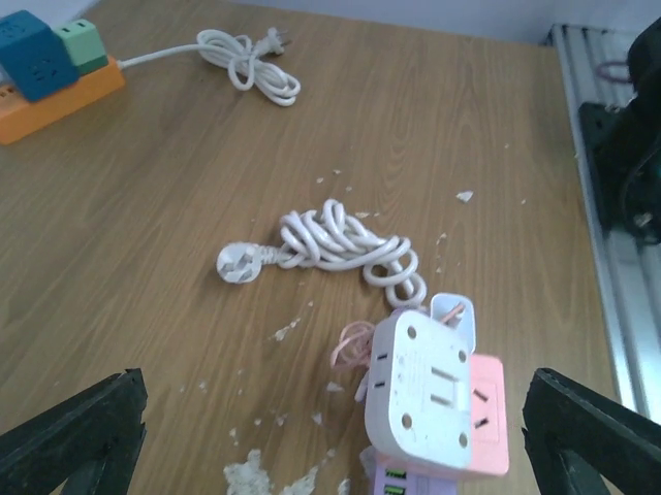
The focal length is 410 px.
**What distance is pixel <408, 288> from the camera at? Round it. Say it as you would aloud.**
thirty-three centimetres

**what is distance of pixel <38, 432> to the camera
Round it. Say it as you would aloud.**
six centimetres

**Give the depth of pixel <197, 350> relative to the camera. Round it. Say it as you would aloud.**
thirty-one centimetres

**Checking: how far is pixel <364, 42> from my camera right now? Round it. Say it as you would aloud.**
fifty-eight centimetres

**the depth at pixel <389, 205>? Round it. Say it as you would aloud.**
forty centimetres

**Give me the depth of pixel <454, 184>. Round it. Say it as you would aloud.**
forty-two centimetres

